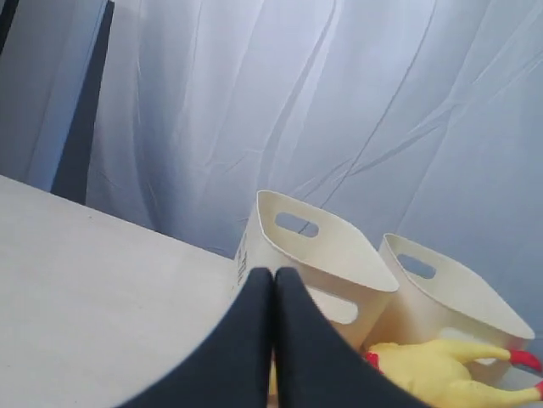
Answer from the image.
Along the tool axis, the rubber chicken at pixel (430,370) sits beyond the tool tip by 9.9 in.
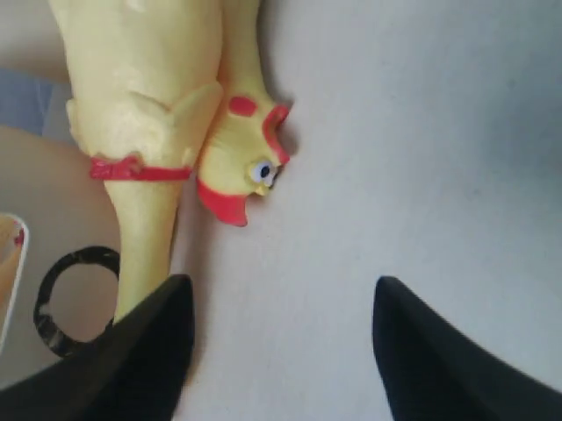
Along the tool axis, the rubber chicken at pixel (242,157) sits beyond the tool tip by 4.8 in.
